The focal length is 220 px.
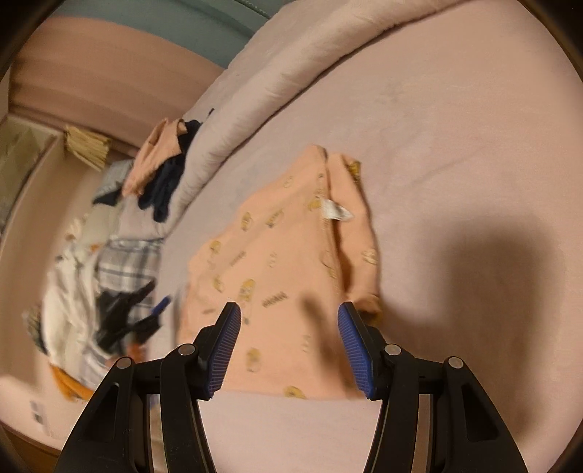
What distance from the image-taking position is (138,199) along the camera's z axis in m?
0.587

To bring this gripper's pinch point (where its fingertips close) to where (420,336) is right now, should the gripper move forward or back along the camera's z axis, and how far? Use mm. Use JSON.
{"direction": "back", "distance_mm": 26}

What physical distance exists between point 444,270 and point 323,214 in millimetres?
95

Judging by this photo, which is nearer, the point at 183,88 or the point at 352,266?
the point at 352,266

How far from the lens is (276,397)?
16.4cm

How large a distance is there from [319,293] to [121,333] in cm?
37.6

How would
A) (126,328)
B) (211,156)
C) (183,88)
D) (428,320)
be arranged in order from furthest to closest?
(183,88), (211,156), (126,328), (428,320)

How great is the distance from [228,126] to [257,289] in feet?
1.085

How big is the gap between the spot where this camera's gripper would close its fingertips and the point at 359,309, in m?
0.042

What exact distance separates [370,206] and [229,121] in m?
0.347

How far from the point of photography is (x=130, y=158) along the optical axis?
3.827 ft

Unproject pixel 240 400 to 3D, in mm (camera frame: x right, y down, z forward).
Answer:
(-54, 164, 199)

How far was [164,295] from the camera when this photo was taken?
588mm

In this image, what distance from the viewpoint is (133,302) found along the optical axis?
0.315 metres

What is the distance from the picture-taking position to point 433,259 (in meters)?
0.111

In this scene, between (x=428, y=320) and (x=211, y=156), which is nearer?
(x=428, y=320)

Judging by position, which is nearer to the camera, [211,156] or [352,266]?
[352,266]

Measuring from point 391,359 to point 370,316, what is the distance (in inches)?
2.41

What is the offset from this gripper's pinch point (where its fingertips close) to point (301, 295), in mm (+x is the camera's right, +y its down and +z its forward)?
(7, -2, 34)

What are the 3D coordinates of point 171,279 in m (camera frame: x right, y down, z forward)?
(-0.329, 0.085, 0.560)

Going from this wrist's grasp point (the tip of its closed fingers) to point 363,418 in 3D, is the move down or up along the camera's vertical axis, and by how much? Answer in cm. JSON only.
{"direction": "down", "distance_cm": 7.0}

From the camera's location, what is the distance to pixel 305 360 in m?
0.141

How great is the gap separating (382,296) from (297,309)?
0.063 metres

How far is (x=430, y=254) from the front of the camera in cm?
11.3

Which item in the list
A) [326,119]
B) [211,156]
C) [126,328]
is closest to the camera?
[326,119]

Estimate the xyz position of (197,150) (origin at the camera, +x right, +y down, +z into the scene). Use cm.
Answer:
(-21.7, -23.0, 45.7)

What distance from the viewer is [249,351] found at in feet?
0.628
